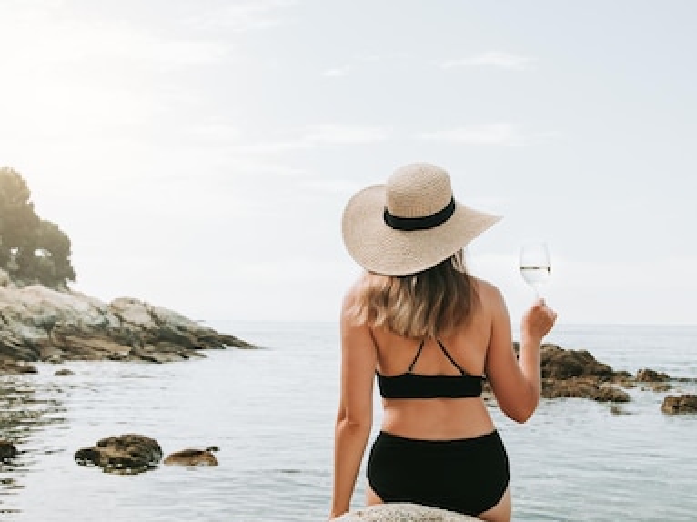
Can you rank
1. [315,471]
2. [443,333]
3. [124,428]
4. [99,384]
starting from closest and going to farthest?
[443,333] → [315,471] → [124,428] → [99,384]

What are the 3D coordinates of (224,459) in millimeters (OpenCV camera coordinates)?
(-2633, 4228, 20437)

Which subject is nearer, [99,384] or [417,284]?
[417,284]

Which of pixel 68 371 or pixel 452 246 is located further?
pixel 68 371

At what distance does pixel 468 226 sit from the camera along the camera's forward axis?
4.80m

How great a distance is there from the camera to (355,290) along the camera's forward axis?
488 cm

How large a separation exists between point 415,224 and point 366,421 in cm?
104

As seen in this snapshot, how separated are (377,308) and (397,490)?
925 mm

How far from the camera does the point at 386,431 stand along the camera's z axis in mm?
4824

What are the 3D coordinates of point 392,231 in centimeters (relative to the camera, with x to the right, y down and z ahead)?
(22, -15, 486)

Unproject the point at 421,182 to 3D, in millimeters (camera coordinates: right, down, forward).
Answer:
(368, -393, 4862)

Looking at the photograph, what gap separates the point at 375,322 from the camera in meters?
4.72

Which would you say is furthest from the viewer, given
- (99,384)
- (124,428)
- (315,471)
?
(99,384)

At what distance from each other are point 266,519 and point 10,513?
374 cm

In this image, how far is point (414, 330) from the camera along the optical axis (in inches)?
182

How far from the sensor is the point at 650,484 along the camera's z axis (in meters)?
17.5

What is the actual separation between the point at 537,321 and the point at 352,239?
1074mm

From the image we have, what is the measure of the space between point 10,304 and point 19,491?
144ft

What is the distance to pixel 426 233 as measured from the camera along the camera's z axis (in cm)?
479

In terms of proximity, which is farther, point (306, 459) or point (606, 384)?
point (606, 384)

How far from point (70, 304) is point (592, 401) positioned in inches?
1535

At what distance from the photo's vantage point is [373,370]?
484 cm

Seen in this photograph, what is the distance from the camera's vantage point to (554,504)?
15.8 meters
